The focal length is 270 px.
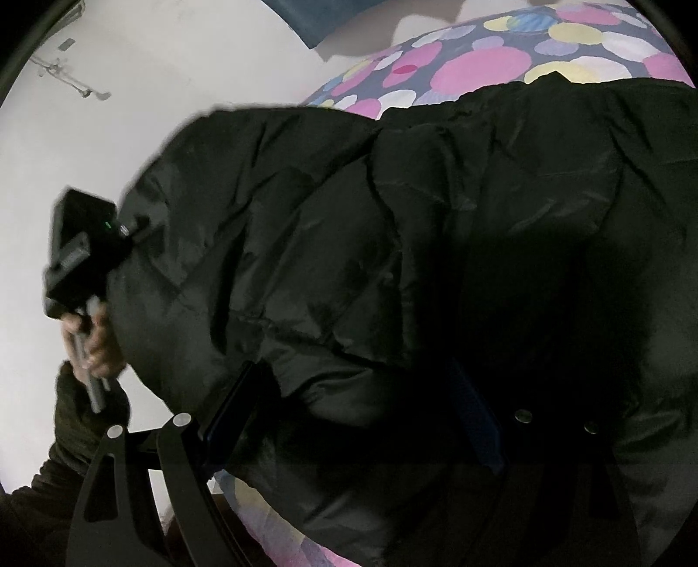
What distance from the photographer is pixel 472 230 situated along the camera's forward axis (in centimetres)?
14.4

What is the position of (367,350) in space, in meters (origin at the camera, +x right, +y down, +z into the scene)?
(0.006, 0.024, 0.114)

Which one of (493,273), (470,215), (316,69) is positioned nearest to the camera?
(493,273)

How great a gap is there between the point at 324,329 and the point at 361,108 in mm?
425

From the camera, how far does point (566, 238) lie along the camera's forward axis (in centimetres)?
10.5

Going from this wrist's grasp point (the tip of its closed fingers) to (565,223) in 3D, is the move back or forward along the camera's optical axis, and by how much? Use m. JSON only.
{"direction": "back", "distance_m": 0.023}

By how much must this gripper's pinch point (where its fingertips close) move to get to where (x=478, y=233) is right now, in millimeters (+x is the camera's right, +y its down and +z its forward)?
(70, -72, 11)

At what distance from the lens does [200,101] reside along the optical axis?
0.736m

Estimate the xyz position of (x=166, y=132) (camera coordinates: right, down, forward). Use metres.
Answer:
(-0.716, -0.621, 0.702)

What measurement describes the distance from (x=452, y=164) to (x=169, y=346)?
226mm

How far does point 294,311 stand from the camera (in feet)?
0.425

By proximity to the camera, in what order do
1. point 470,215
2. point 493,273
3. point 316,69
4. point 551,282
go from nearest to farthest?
point 551,282
point 493,273
point 470,215
point 316,69

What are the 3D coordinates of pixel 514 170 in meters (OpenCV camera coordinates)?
(0.105, -0.081, 0.139)

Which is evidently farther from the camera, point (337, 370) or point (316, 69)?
point (316, 69)

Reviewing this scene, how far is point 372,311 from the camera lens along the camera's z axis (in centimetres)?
12.1

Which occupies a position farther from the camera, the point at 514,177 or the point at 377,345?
the point at 514,177

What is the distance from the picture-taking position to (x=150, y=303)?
0.475ft

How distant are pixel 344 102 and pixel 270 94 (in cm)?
57.0

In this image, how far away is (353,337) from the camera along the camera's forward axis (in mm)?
118

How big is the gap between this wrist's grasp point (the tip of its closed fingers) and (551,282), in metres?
0.107

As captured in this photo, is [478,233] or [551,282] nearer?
[551,282]

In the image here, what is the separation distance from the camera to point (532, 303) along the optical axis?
0.357 ft

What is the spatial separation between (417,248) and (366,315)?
0.146ft

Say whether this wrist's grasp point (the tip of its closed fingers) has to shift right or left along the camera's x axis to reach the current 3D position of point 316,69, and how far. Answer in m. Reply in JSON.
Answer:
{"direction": "left", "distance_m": 0.122}

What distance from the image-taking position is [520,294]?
0.374 feet

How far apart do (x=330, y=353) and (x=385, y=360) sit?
25 millimetres

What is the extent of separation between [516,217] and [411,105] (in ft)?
0.864
